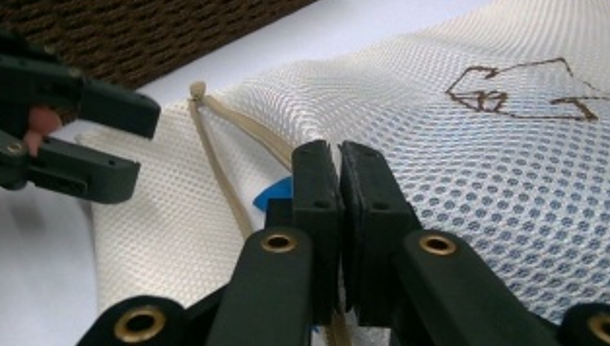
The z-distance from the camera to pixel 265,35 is 406 mm.
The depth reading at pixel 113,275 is 206 mm.
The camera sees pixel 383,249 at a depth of 78 mm.
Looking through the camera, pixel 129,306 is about 61 mm away.
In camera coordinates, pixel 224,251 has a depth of 210 mm.
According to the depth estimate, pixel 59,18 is 287 mm from the camera.
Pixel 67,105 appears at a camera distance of 221 mm.
